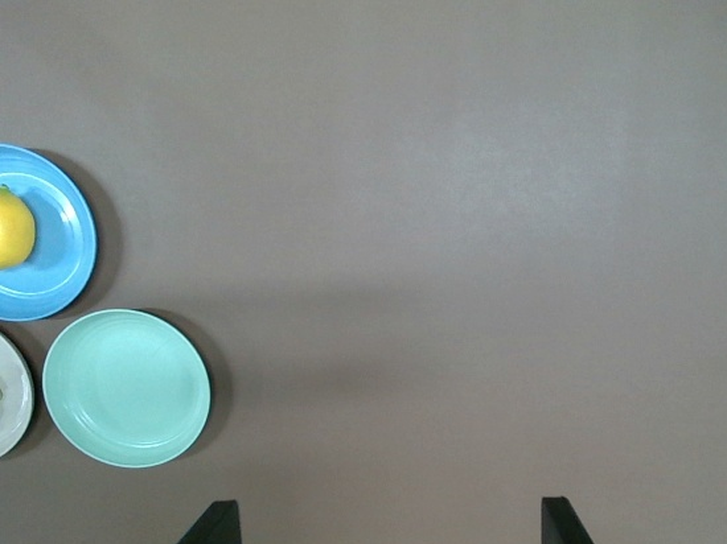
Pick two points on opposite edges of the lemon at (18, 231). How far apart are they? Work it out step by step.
Actual size: about 7.3 cm
Opposite edges: (18, 198), (18, 264)
Size in pixels = 264 - 198 = 66 px
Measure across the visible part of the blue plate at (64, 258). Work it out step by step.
Actual size: about 18.2 cm
Opposite edges: (48, 160), (48, 317)
Size in pixels = 317 - 160 = 157 px
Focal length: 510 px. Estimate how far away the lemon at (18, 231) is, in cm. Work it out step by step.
Depth = focal length * actual size / size in pixels = 510 * 7.3 / 66 = 56.4 cm
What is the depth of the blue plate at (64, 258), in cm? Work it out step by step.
Depth = focal length * actual size / size in pixels = 510 * 18.2 / 157 = 59.1 cm
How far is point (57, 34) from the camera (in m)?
0.561
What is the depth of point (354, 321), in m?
0.620
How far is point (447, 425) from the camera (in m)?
0.645
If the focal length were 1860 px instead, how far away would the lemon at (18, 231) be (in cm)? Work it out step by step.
Depth = focal length * actual size / size in pixels = 1860 * 7.3 / 66 = 205.7 cm
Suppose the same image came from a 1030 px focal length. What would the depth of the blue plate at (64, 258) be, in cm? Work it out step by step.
Depth = focal length * actual size / size in pixels = 1030 * 18.2 / 157 = 119.4 cm
